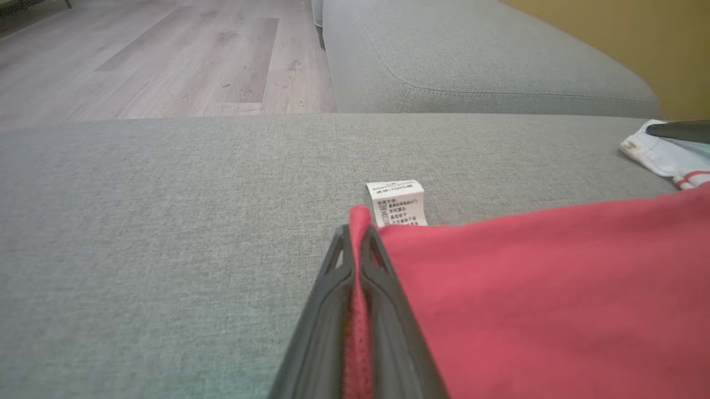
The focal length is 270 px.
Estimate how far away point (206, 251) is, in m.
0.120
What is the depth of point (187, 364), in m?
0.090
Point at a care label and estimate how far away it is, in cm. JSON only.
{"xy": [396, 201], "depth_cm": 13.8}
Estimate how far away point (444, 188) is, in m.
0.159
